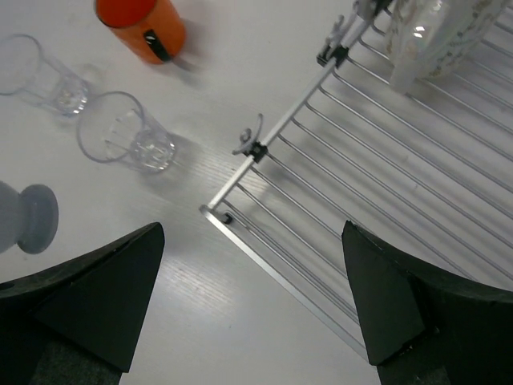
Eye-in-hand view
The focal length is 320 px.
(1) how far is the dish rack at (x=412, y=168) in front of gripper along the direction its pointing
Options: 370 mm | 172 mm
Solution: 172 mm
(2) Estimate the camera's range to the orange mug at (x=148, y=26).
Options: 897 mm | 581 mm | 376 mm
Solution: 376 mm
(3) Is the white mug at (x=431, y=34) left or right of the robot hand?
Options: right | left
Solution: right
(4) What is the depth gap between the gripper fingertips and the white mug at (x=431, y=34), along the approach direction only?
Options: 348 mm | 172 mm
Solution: 172 mm
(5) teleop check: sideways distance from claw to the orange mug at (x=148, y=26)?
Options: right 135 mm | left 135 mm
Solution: left 135 mm
